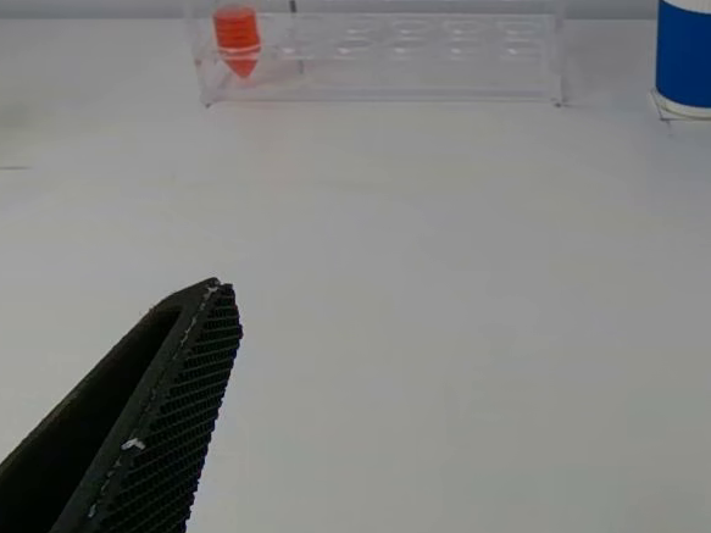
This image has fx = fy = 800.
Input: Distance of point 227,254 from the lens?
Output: 396mm
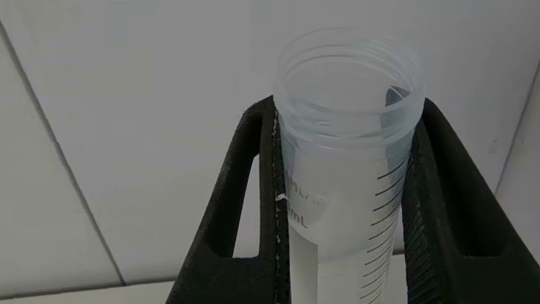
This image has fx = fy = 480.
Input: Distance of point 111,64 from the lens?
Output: 349mm
